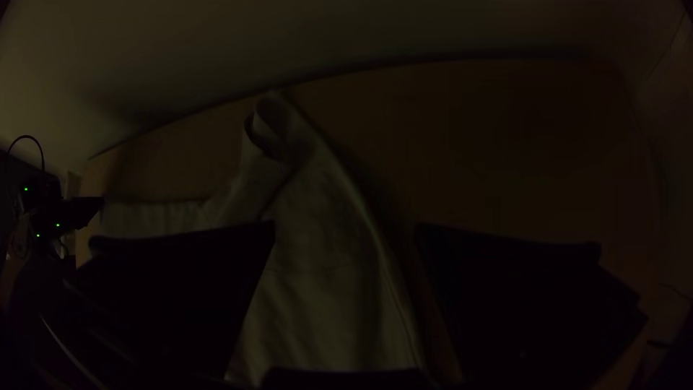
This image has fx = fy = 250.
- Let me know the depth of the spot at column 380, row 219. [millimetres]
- 185 mm
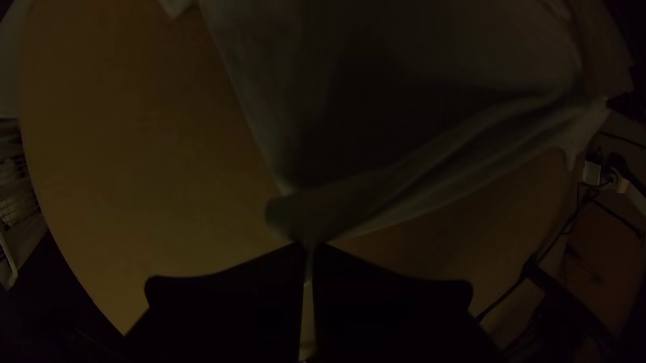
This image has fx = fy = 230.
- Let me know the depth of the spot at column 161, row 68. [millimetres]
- 129 mm
